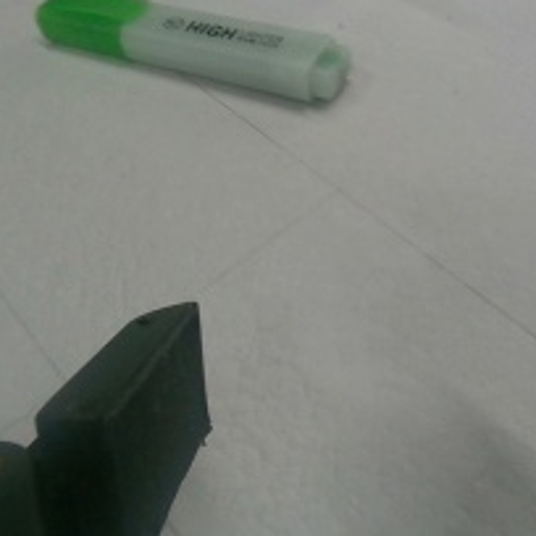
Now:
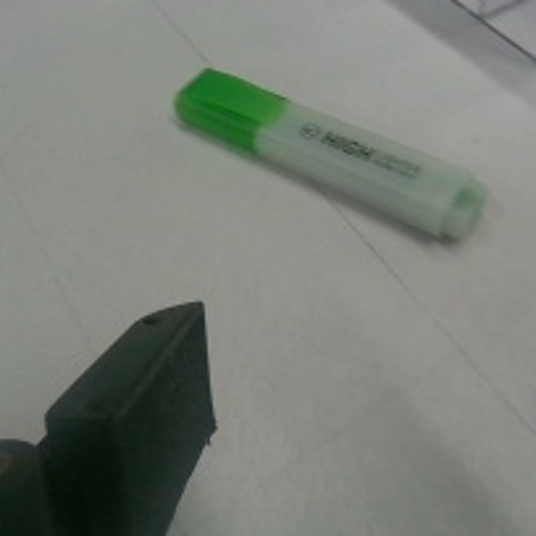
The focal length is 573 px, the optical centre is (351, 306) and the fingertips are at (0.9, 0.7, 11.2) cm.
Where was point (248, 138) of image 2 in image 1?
[114, 41]
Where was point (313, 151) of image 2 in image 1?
[179, 39]
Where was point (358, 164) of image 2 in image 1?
[222, 43]
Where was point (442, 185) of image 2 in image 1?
[304, 49]
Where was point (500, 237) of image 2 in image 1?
[370, 97]
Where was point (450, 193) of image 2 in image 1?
[312, 54]
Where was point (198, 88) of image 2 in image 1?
out of view
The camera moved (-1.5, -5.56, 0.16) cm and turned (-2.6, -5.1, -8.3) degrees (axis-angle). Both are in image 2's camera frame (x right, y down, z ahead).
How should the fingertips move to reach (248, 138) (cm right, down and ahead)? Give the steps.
In image 1: (114, 41)
Lens distortion: small
Without the rotation = (114, 41) rotated by (2.6, 5.1, 8.3) degrees = (209, -11)
Disparity in y = -11 - 138 = -149 px
Pixels from centre = -11 - 306 = -317 px
Depth = (focal length * move down - pixels from centre * move ahead) / disparity = (573 * (-5.56) - (-317) * 0.16) / (-149) = (-3185.88 - (-50.72)) / (-149) = -3135.16 / (-149) = 21.0 cm
Right of the camera = (x - centre x) * depth / focal length = (248 - 351) * 21.0 / 573 = -3.8 cm
Down from the camera = (y - centre y) * depth / focal length = (138 - 306) * 21.0 / 573 = -6.2 cm
Offset = (right, down, depth) - fingertips = (-3.8, -6.2, 21.0) - (0.9, 0.7, 11.2) = (-4.7, -6.9, 9.8) cm
If I closed now, would that point be between the fingertips? no
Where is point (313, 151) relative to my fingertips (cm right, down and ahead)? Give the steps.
In image 1: (179, 39)
Lens distortion: small
Without the rotation = (179, 39) rotated by (2.6, 5.1, 8.3) degrees = (272, -6)
Disparity in y = -6 - 151 = -157 px
Pixels from centre = -6 - 306 = -312 px
Depth = (focal length * move down - pixels from centre * move ahead) / disparity = (573 * (-5.56) - (-312) * 0.16) / (-157) = (-3185.88 - (-49.92)) / (-157) = -3135.96 / (-157) = 20.0 cm
Right of the camera = (x - centre x) * depth / focal length = (313 - 351) * 20.0 / 573 = -1.3 cm
Down from the camera = (y - centre y) * depth / focal length = (151 - 306) * 20.0 / 573 = -5.4 cm
Offset = (right, down, depth) - fingertips = (-1.3, -5.4, 20.0) - (0.9, 0.7, 11.2) = (-2.2, -6.1, 8.8) cm
If I closed now, would that point be between the fingertips? no
